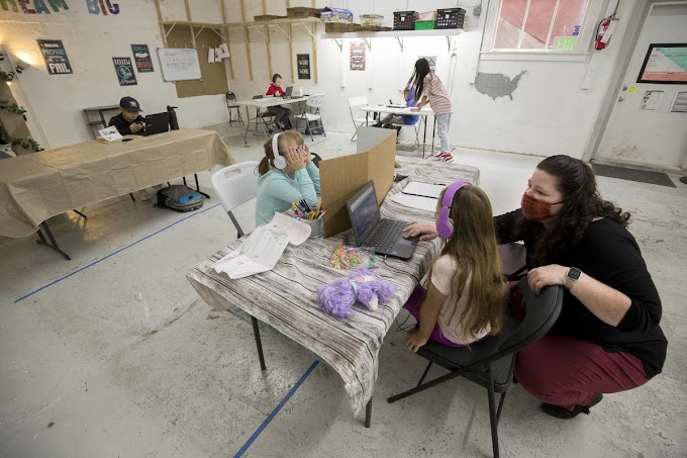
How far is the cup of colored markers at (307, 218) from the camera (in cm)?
147.0
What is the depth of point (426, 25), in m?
4.95
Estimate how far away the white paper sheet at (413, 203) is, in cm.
177.6
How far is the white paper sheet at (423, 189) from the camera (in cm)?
192.4
